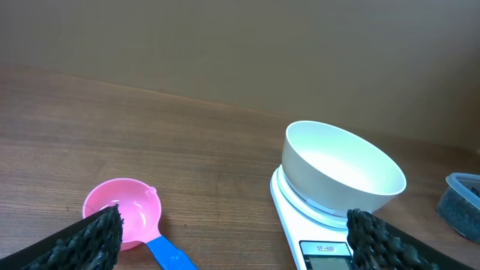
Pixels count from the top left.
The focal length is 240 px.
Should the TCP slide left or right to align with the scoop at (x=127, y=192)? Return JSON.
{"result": "left"}
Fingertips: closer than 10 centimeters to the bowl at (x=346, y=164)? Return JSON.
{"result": false}
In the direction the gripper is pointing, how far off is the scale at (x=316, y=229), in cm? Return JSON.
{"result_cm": 15.2}
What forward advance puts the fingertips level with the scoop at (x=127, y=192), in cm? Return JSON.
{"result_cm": 14.5}
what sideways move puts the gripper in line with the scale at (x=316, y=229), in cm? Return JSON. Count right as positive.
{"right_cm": 9.5}
